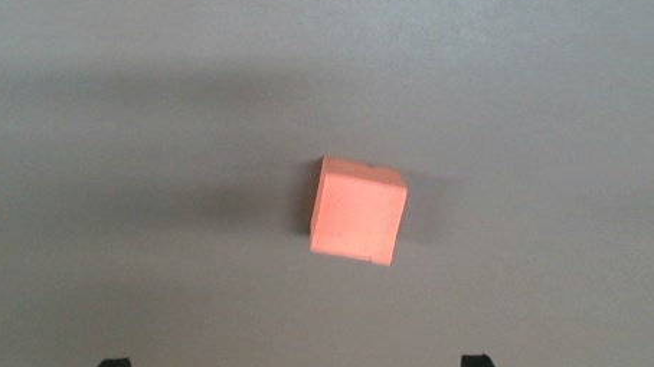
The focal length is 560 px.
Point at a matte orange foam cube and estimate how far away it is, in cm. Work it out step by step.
Pixel: (362, 197)
Edge pixels: (349, 256), (367, 166)
Apparent size = sqrt((367 - 349)**2 + (256 - 166)**2) = 92 px
Physical size ~ 7.1 cm
Distance = focal length * physical size / apparent size = 560 * 7.1 / 92 = 43.2 cm
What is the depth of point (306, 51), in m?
0.44
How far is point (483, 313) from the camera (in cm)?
49.0
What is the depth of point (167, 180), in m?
0.46
